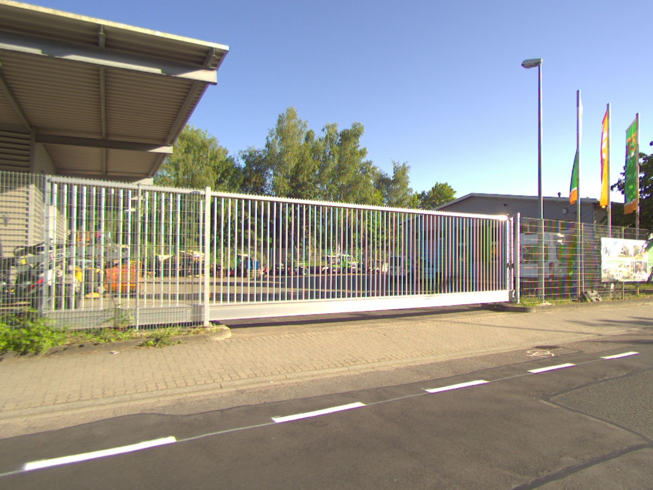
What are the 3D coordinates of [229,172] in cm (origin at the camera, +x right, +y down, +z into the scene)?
(-1201, -854, 5114)

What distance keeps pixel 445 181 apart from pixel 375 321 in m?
67.9

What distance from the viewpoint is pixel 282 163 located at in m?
52.0

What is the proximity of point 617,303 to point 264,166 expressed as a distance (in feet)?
155

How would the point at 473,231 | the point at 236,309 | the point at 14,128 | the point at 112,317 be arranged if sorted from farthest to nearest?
the point at 14,128 → the point at 473,231 → the point at 236,309 → the point at 112,317

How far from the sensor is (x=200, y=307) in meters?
7.64

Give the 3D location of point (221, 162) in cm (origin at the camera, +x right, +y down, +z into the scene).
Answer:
(-1253, -942, 4940)

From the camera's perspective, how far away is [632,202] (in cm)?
1664

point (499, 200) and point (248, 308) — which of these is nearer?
point (248, 308)

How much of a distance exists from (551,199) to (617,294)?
11265mm

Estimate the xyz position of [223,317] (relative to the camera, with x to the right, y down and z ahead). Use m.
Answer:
(-2.31, 1.56, 9.28)

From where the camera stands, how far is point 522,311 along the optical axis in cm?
1043

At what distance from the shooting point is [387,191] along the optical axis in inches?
2733

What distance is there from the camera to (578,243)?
523 inches

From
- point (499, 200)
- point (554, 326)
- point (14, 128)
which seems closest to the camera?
point (554, 326)

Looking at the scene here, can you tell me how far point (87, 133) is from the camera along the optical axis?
14.7 m

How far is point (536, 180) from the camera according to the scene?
12.8 meters

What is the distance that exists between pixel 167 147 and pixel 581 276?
51.0 ft

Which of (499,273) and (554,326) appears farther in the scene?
(499,273)

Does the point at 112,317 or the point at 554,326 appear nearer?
the point at 112,317

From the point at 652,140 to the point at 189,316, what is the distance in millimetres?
19590

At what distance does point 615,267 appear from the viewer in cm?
1429

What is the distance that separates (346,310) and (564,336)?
4.95 metres
